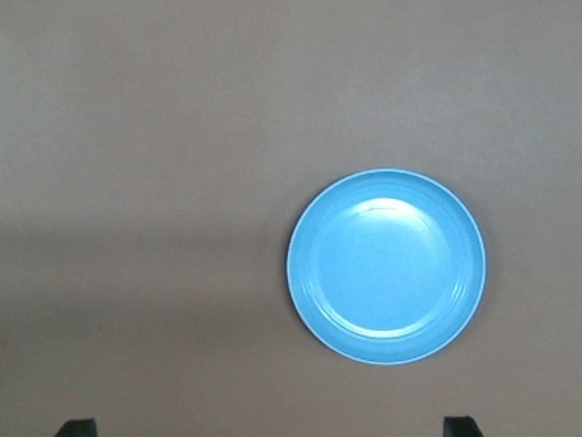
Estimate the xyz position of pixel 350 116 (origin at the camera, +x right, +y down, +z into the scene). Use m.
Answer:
(0.061, -0.104, 0.593)

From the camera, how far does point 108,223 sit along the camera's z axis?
0.618 m

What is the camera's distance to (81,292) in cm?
62.6

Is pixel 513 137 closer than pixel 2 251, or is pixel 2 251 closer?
pixel 513 137

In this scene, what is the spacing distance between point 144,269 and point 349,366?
237 mm

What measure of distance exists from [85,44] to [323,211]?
298mm

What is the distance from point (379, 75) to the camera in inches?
23.15

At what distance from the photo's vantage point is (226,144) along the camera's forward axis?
60.4 centimetres

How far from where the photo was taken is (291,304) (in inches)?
24.11

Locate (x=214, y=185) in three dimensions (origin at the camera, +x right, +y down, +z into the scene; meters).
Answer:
(-0.078, -0.034, 0.608)

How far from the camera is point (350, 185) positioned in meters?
0.583

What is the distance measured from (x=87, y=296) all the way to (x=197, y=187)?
0.166 metres

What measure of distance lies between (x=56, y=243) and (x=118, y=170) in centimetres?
10.2

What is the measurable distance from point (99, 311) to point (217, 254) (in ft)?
0.462

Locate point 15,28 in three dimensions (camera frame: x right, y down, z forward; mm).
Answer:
(-283, -196, 608)

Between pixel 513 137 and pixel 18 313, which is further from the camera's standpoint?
pixel 18 313

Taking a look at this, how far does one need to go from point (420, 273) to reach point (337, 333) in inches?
4.10

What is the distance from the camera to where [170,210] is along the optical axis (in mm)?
613

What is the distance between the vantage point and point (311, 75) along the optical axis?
0.592m

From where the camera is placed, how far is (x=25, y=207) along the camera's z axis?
2.043 ft
